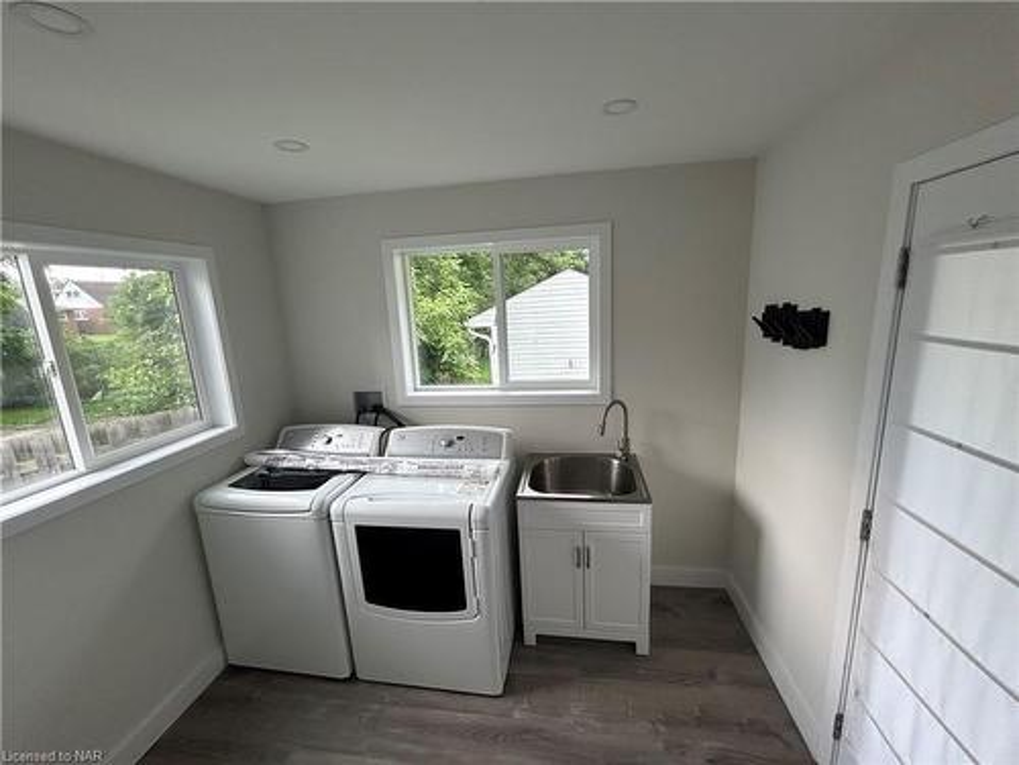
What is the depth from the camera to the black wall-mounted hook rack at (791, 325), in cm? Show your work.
Opposite edges: (752, 319), (829, 331)
Actual size across the view ≈ 29.7 cm
Size in pixels = √((829 - 752)² + (331 - 319)²) = 78 px
Focal length ≈ 420 px
Depth = focal length · actual size / size in pixels = 420 · 29.7 / 78 = 159.9 cm
